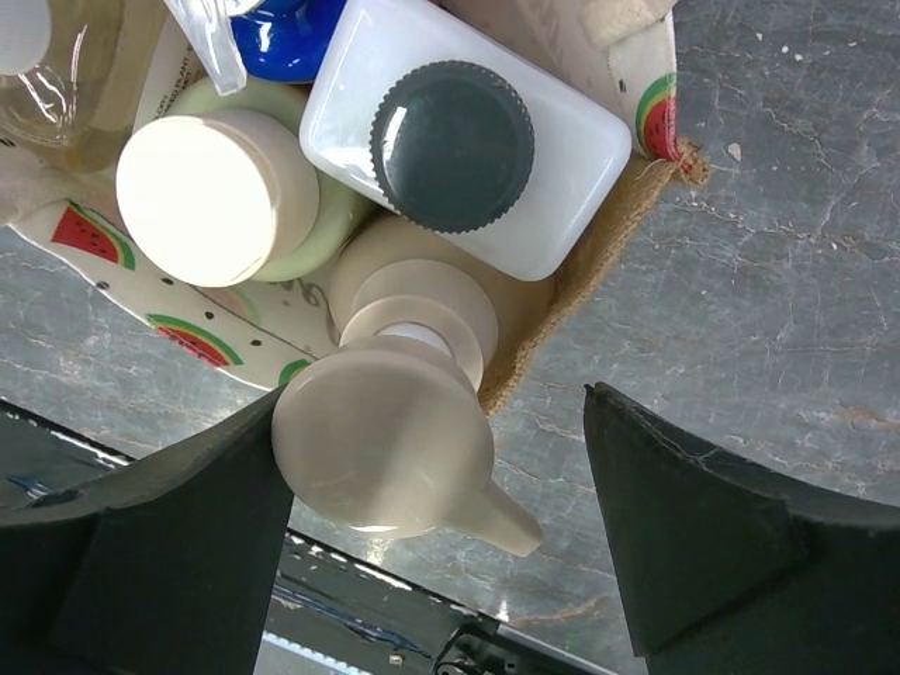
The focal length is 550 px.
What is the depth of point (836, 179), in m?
0.270
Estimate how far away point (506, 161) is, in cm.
11.3
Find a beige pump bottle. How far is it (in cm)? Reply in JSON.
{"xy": [383, 439], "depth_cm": 10.8}
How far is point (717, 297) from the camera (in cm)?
30.2
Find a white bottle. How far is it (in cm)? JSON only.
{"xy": [445, 127], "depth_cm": 11.2}
